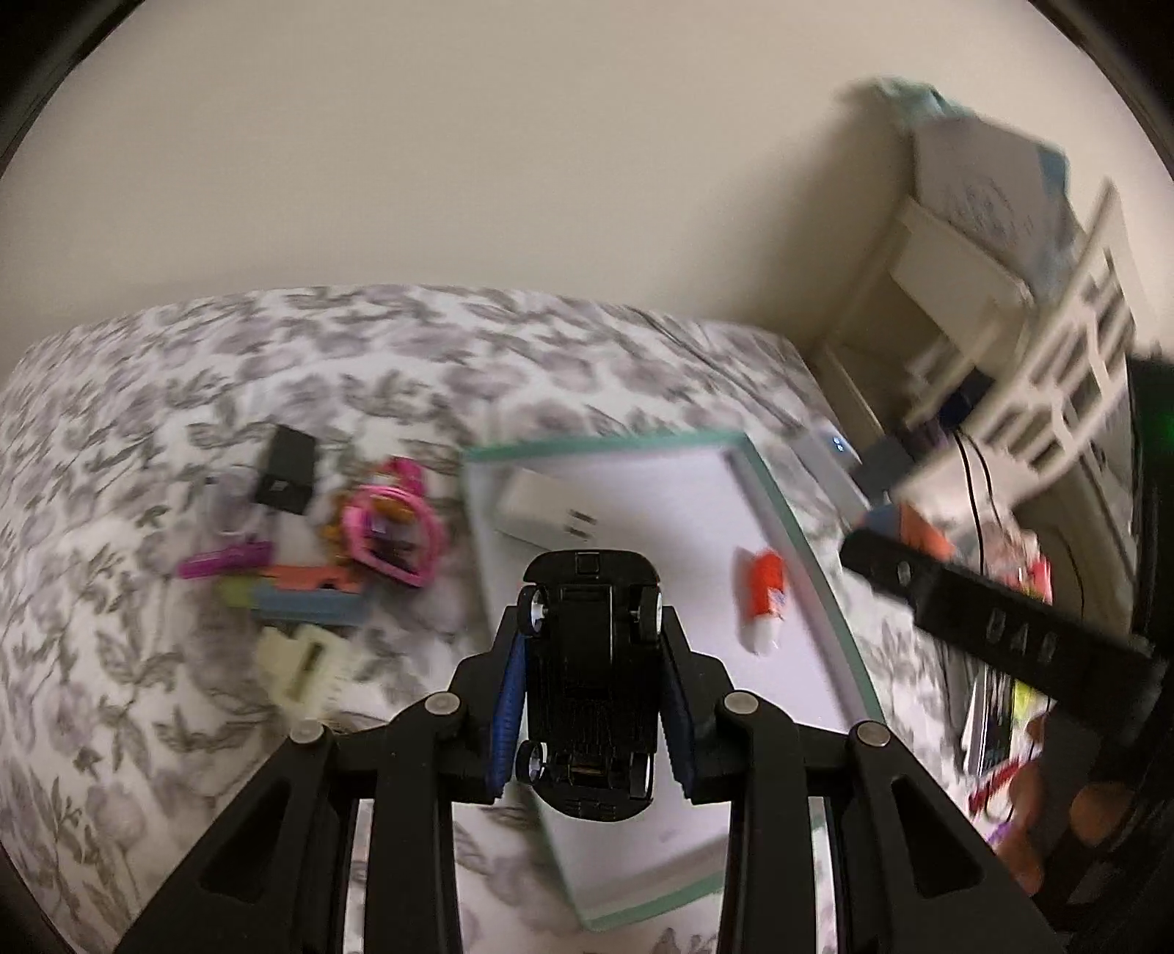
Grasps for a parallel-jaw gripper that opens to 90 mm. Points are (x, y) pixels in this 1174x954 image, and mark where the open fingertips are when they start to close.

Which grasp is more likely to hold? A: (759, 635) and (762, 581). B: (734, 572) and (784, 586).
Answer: B

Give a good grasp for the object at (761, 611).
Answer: [[734, 601], [785, 613]]

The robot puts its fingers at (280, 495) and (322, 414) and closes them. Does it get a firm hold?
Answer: No

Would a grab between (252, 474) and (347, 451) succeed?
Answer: Yes

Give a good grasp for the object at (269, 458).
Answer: [[252, 467], [351, 467]]

